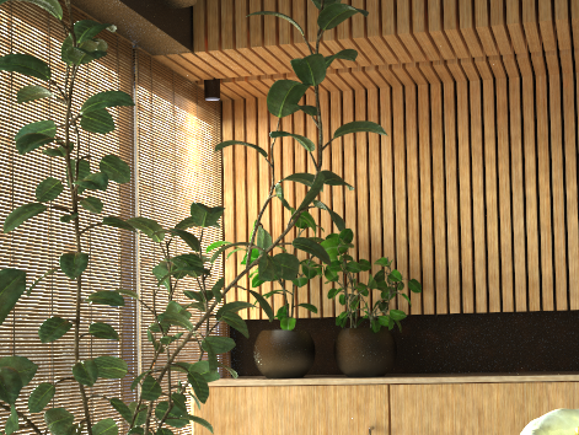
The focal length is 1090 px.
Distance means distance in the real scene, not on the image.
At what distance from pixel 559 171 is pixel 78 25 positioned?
3.49m

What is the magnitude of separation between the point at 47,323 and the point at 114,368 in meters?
1.17

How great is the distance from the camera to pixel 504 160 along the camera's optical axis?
21.7ft

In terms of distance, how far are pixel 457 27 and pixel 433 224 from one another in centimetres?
157

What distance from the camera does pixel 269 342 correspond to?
6.41 metres

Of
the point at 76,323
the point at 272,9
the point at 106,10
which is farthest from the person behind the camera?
the point at 272,9

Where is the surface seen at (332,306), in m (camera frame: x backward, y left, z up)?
(-6.81, -0.27, -0.56)

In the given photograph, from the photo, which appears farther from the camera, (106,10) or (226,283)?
(226,283)

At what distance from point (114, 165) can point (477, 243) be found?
2926mm

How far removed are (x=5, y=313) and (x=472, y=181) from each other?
3.79 m

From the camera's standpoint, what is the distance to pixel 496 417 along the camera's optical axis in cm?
586

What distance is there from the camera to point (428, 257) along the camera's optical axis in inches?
263

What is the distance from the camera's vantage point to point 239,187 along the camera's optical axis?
23.2 feet

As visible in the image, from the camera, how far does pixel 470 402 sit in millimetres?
5909

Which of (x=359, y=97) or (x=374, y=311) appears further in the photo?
(x=359, y=97)

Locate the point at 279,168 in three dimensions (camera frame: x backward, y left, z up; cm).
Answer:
(-700, 6, 31)

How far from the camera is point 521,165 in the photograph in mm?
6578

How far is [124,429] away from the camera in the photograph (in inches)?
215

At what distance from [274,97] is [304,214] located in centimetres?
225

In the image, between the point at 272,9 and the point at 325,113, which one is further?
the point at 325,113

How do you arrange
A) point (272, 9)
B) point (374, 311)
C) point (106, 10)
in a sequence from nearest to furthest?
point (106, 10), point (272, 9), point (374, 311)

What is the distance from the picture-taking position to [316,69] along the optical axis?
4150 mm

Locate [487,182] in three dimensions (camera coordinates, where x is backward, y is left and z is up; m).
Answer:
(-6.62, -1.21, 0.21)
